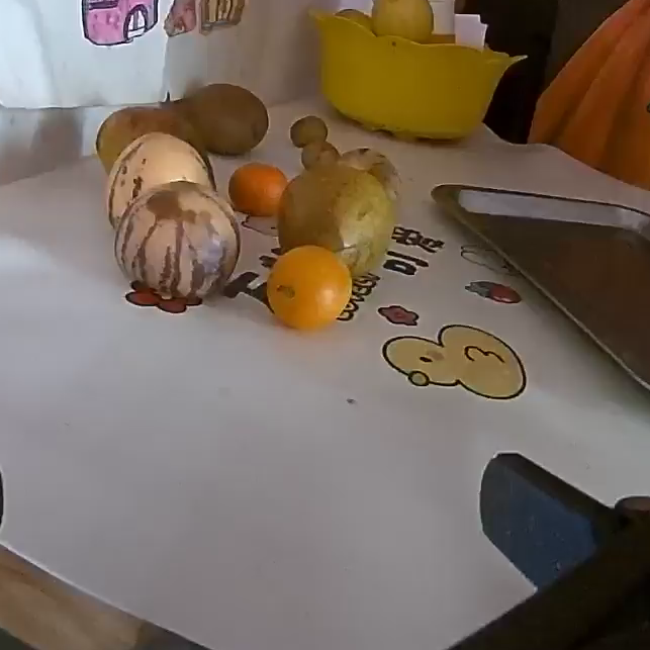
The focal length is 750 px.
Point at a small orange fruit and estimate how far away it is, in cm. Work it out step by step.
Location: (308, 287)
Edge pixels: (284, 325), (331, 253)
Span in the image = sqrt((331 - 284)**2 + (325 - 253)**2) = 86 px
Actual span ~ 3.4 cm
Depth = focal length * actual span / span in the image = 750 * 3.4 / 86 = 29.7 cm
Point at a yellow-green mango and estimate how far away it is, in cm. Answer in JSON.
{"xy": [337, 211], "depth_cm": 32.3}
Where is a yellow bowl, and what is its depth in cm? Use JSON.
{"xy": [402, 78], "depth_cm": 64.4}
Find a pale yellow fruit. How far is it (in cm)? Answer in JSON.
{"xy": [402, 14], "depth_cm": 60.9}
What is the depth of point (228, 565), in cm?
17.9
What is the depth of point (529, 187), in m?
0.62
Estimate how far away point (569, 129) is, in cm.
96.7
